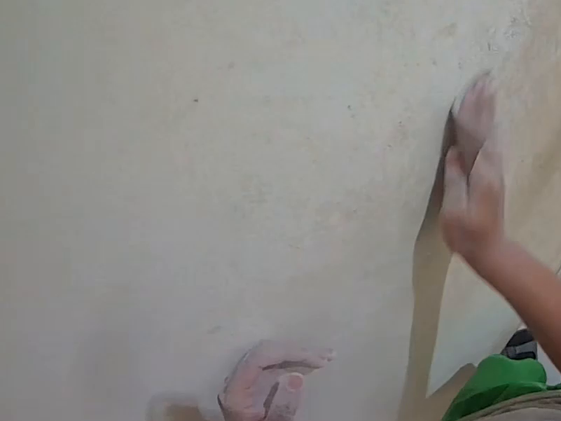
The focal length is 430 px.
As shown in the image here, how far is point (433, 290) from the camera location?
553 mm

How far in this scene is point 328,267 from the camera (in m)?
0.379

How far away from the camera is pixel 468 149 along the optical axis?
0.367 meters

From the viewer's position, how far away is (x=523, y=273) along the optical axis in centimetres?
36.9

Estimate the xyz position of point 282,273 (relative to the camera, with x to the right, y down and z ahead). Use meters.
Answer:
(0.001, 0.051, 0.347)

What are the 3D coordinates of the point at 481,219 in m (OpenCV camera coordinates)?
(0.187, 0.010, 0.373)

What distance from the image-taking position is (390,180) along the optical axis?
0.363 meters

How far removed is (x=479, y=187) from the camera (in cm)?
36.7

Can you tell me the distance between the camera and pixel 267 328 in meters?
0.375

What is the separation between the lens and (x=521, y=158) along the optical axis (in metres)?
0.517

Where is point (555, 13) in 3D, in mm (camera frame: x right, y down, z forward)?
(300, -227, 377)

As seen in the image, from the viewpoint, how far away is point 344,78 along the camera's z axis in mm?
275
